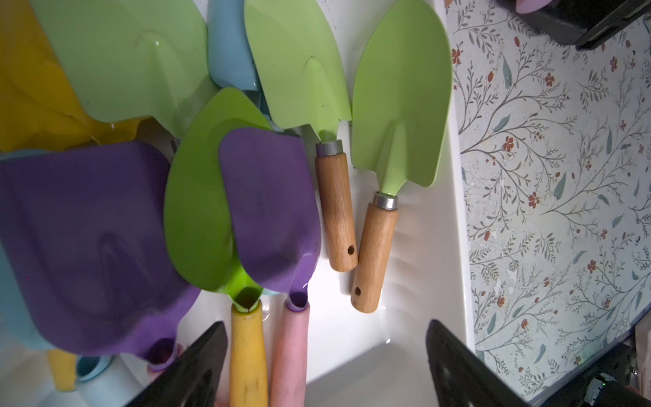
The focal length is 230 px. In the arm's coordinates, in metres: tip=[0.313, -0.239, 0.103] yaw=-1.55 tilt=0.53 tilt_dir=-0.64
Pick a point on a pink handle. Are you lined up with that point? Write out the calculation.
Pink handle: at (290, 352)
Spot straight below the gripper: (300, 288)
Offset right in the picture ~ -0.006 m
Offset up in the picture ~ -0.037 m
Picture right, in the arm's axes = (cos(yaw), sin(yaw)) = (cos(-1.55), sin(-1.55)) = (0.021, -1.000)
Picture up, in the arm's axes = (-sin(yaw), cos(yaw)) = (1.000, 0.021)
Move = offset right * picture right + offset up * picture up = -0.006 * (0.021, -1.000) + (-0.037) * (1.000, 0.021) = (-0.037, 0.005) m
Target = tip + move = (0.313, -0.239) + (-0.037, 0.005) = (0.276, -0.234) m
Length of the move = sqrt((-0.037)**2 + 0.005**2) = 0.037 m
Lined up (within 0.02 m)? 0.037 >= 0.02, so no
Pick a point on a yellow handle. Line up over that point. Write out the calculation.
Yellow handle: at (245, 392)
Spot straight below the gripper: (300, 288)
Offset right in the picture ~ -0.032 m
Offset up in the picture ~ -0.056 m
Picture right, in the arm's axes = (cos(yaw), sin(yaw)) = (cos(-1.55), sin(-1.55)) = (0.021, -1.000)
Picture up, in the arm's axes = (-sin(yaw), cos(yaw)) = (1.000, 0.021)
Move = offset right * picture right + offset up * picture up = -0.032 * (0.021, -1.000) + (-0.056) * (1.000, 0.021) = (-0.057, 0.031) m
Target = tip + move = (0.313, -0.239) + (-0.057, 0.031) = (0.256, -0.208) m
Length of the move = sqrt((-0.057)**2 + 0.031**2) = 0.065 m
Lined up already (within 0.02 m)? 0.065 >= 0.02, so no
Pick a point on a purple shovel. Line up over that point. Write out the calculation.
Purple shovel: at (263, 158)
Spot straight below the gripper: (300, 288)
Offset right in the picture ~ -0.022 m
Offset up in the picture ~ 0.070 m
Picture right, in the arm's axes = (cos(yaw), sin(yaw)) = (cos(-1.55), sin(-1.55)) = (0.021, -1.000)
Picture up, in the arm's axes = (-sin(yaw), cos(yaw)) = (1.000, 0.021)
Move = offset right * picture right + offset up * picture up = -0.022 * (0.021, -1.000) + 0.070 * (1.000, 0.021) = (0.070, 0.023) m
Target = tip + move = (0.313, -0.239) + (0.070, 0.023) = (0.383, -0.216) m
Length of the move = sqrt(0.070**2 + 0.023**2) = 0.074 m
Lined up already (within 0.02 m)? 0.074 >= 0.02, so no
